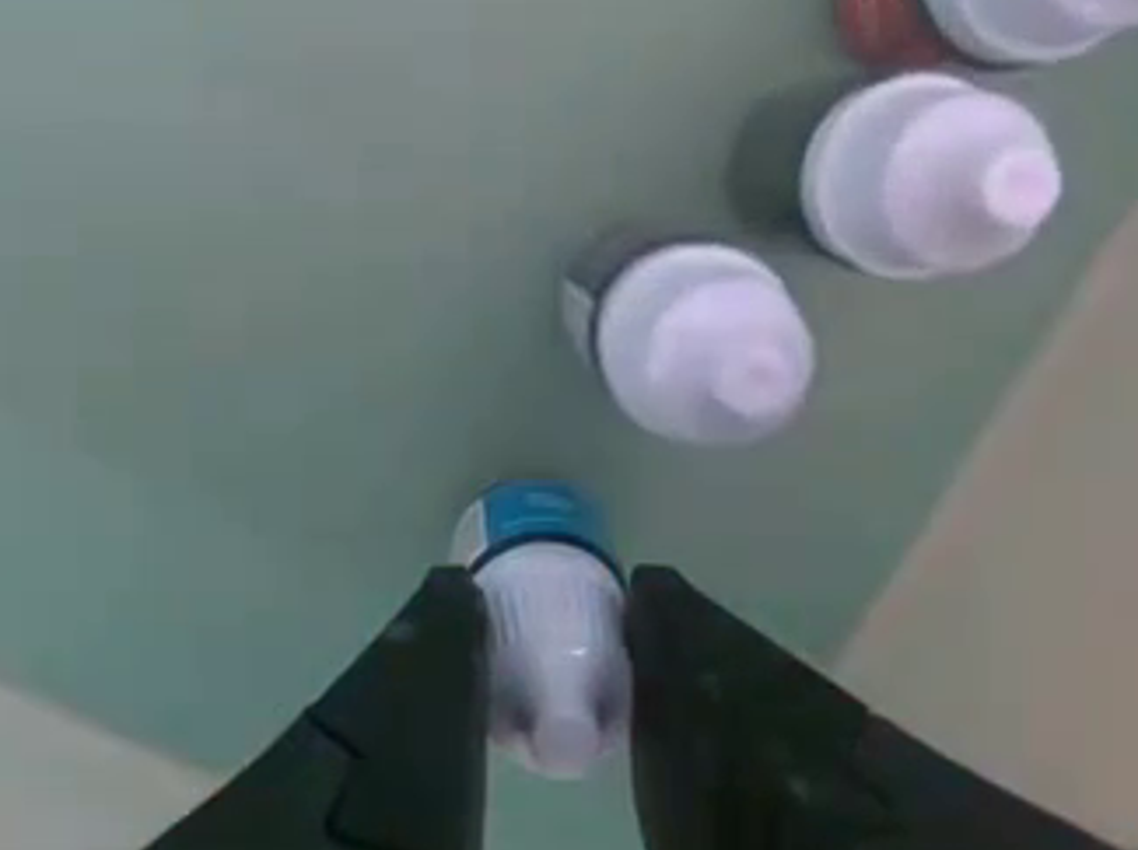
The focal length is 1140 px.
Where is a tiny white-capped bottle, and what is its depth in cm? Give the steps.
Position in the image: (933, 169)
Endpoints: (931, 75), (931, 278)
Size in pixels = 278 - 75 = 203 px
True size ≈ 1.7 cm
Distance from the camera = focal length * true size / size in pixels = 1140 * 1.7 / 203 = 9.5 cm
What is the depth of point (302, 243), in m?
0.13
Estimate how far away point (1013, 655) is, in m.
0.14
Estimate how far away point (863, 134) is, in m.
0.10
